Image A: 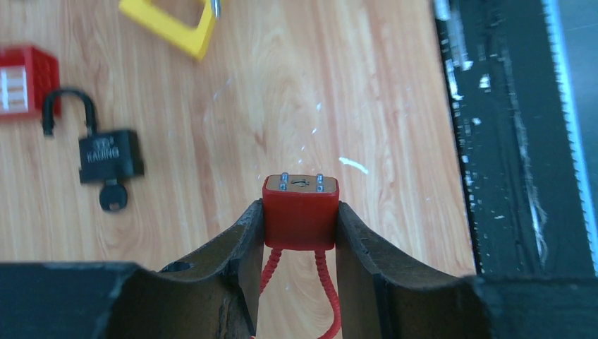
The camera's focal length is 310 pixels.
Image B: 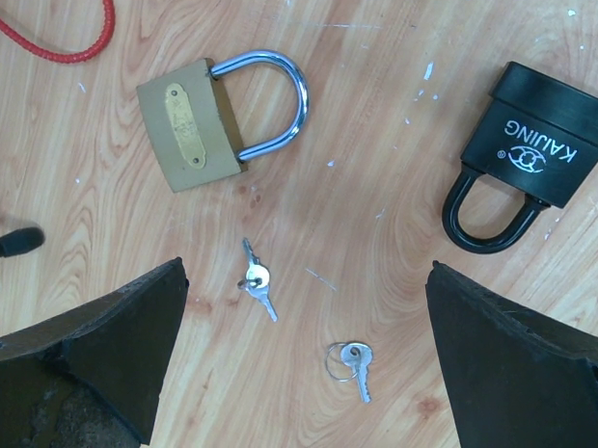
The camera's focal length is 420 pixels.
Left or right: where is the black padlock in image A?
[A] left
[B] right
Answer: [A] left
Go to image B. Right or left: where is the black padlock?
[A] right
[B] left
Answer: [A] right
